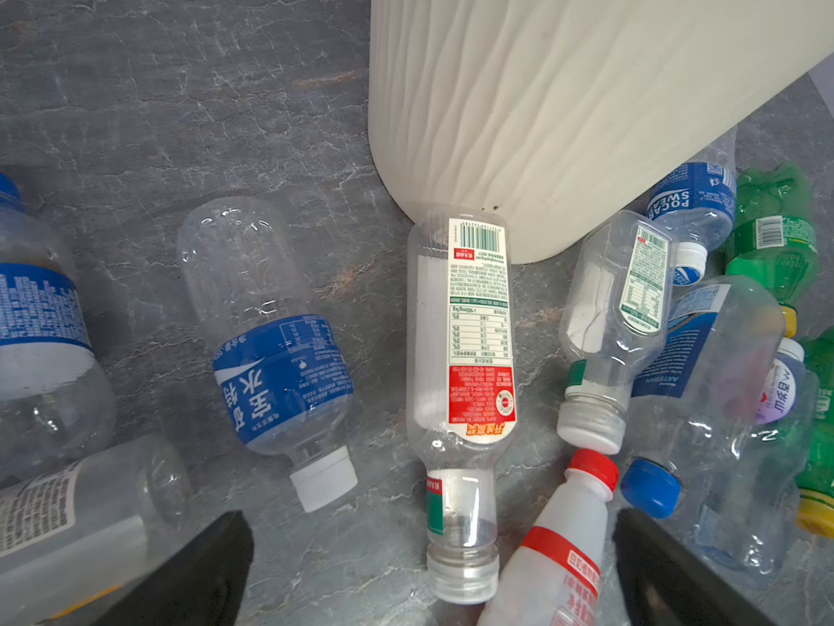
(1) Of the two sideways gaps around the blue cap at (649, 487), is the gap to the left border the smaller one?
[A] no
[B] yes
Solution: A
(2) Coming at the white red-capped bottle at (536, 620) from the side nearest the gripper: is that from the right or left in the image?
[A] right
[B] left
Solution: B
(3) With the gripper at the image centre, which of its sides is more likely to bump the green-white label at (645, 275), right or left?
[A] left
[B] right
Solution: B
